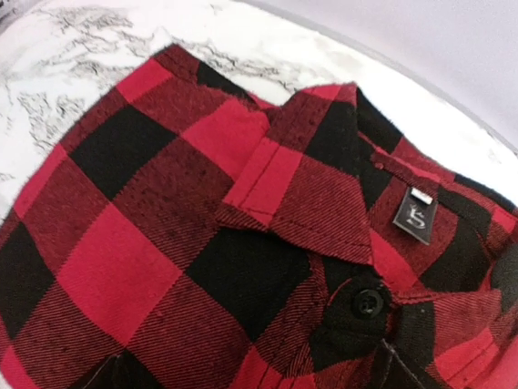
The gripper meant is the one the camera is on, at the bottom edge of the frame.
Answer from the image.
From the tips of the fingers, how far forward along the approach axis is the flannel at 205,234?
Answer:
approximately 3.4 centimeters
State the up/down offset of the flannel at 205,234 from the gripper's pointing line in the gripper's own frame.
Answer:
3.4 centimeters up
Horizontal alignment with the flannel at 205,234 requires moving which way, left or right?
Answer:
left
